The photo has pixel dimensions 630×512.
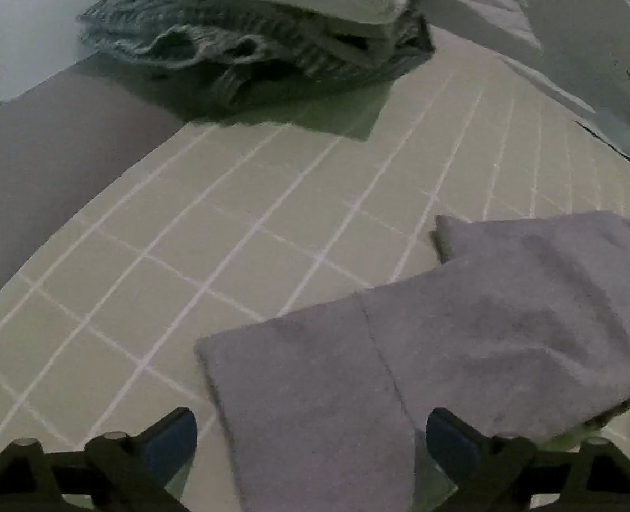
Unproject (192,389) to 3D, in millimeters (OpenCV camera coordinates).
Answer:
(-53, 56, 166)

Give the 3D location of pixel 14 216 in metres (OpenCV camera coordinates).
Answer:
(-0.185, -0.032, 0.207)

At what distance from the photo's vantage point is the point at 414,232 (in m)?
0.249

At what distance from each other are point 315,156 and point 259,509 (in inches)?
8.54

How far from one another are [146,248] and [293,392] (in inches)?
4.25

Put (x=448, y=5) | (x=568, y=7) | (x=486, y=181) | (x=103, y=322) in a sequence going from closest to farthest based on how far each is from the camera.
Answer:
(x=103, y=322)
(x=486, y=181)
(x=568, y=7)
(x=448, y=5)

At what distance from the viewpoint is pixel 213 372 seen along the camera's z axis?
172 mm

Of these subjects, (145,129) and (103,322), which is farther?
(145,129)

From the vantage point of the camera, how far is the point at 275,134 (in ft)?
0.934

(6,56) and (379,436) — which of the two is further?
(6,56)

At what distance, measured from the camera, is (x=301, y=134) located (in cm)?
28.9

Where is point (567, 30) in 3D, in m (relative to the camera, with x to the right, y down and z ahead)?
(0.323, -0.311, 0.410)

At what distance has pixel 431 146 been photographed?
12.47 inches

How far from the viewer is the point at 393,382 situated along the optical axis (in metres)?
0.185

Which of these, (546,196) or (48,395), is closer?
(48,395)

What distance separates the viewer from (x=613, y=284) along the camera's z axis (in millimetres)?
267

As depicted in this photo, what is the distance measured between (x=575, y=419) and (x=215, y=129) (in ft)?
0.938

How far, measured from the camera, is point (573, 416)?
6.66 inches

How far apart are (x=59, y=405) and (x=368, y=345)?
149mm

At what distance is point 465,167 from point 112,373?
28.3cm

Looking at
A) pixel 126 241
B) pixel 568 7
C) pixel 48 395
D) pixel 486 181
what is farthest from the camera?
pixel 568 7

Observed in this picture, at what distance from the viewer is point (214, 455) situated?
15.0cm

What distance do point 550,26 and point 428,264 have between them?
44.4 centimetres
